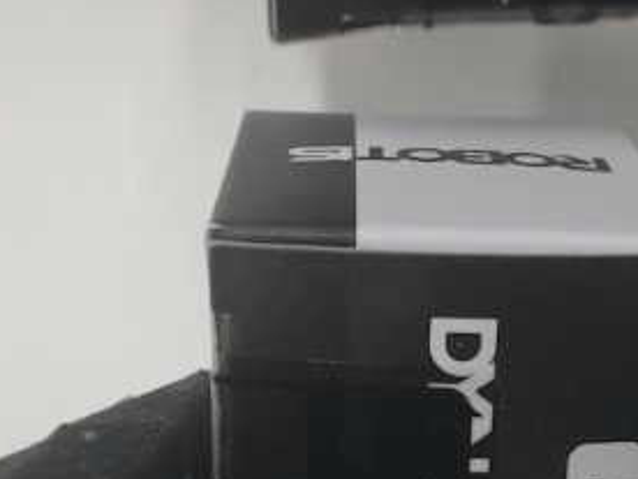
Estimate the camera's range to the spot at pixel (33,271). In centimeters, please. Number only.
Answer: 22
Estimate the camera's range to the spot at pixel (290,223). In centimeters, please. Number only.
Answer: 14
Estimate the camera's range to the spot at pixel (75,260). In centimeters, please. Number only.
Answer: 22
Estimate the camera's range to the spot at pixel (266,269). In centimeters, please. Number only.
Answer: 14
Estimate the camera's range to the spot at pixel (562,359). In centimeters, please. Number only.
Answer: 14
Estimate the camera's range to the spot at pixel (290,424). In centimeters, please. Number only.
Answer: 14
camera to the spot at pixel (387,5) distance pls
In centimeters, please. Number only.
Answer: 15
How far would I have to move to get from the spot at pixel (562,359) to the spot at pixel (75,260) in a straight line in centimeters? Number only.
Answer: 10
